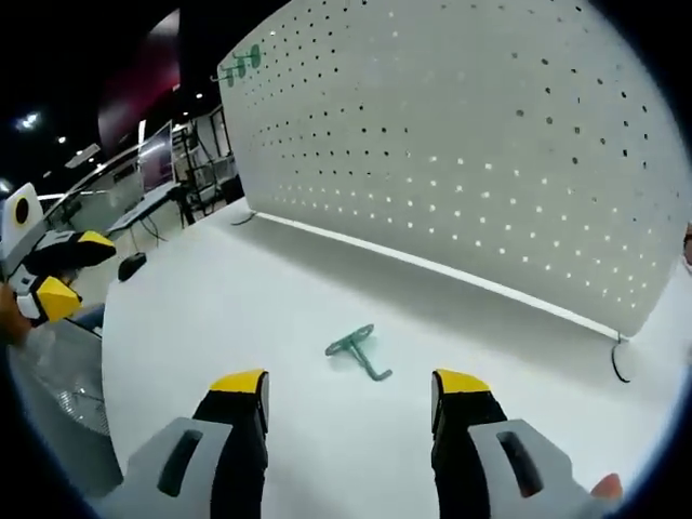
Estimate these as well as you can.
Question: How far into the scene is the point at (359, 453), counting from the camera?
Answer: Somewhere near 111 mm.

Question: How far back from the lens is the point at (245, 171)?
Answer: Approximately 404 mm.

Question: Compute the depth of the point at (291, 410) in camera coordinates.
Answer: It's about 140 mm away.

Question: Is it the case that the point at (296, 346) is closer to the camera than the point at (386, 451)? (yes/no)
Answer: no

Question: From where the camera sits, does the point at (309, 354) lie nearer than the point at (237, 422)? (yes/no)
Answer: no

